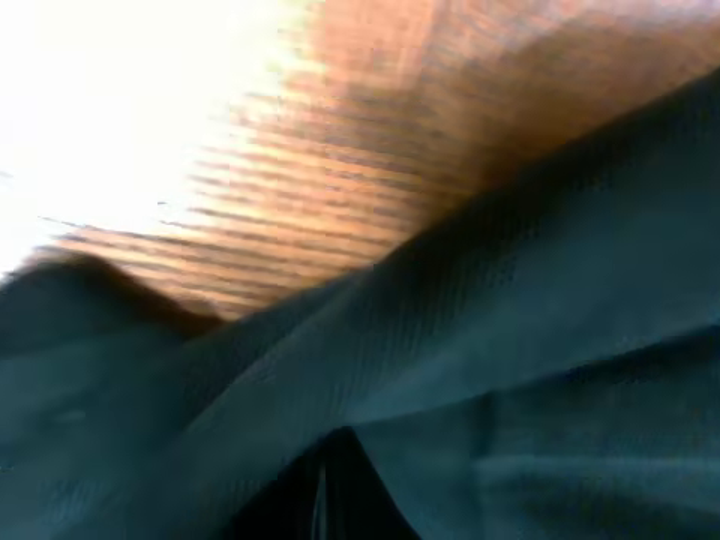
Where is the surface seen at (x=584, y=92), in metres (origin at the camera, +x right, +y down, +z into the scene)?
(0.038, -0.030, 0.084)

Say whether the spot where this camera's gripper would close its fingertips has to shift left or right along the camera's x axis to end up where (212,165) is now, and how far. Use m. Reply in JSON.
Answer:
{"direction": "left", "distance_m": 0.017}

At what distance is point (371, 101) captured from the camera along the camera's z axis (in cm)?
8.0

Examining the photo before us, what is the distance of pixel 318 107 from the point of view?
0.079 m

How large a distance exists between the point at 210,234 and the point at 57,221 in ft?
0.086

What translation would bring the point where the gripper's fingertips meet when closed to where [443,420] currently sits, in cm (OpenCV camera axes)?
(2.5, -0.2, 0.9)

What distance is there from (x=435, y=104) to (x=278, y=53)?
0.088 feet

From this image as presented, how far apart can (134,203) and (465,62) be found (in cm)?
6.0

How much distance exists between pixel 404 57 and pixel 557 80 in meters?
0.026

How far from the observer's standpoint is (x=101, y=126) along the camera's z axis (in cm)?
7.6

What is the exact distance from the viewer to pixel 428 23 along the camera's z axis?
77 mm

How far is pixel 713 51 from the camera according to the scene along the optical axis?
8.5 cm

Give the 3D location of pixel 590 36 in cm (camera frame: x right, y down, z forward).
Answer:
(3.7, -3.8, 8.1)

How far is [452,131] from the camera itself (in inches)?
3.30

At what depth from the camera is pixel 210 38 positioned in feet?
0.240

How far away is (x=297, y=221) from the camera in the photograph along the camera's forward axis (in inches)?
3.40

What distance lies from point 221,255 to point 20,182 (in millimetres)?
35

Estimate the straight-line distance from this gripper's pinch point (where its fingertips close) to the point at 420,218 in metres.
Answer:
0.047

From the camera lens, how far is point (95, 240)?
0.083 metres

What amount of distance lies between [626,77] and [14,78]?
99mm

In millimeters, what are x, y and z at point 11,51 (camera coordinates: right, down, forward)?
(-53, -33, 70)
